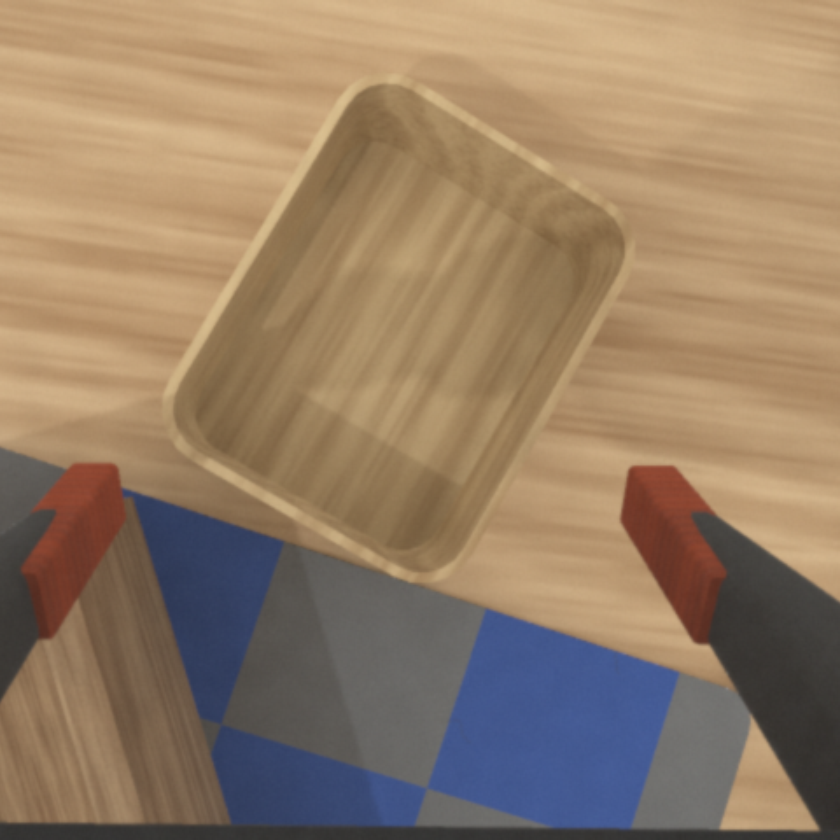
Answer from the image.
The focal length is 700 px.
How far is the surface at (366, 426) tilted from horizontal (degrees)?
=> about 0°
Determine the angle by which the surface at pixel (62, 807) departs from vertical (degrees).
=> about 90°
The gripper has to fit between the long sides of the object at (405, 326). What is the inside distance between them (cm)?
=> about 7.4 cm
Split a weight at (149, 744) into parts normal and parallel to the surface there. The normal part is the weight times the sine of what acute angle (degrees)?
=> about 0°
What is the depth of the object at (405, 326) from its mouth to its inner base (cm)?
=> about 3.2 cm
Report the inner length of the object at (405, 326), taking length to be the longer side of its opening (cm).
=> about 9.7 cm
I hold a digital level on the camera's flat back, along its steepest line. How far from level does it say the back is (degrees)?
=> about 9°
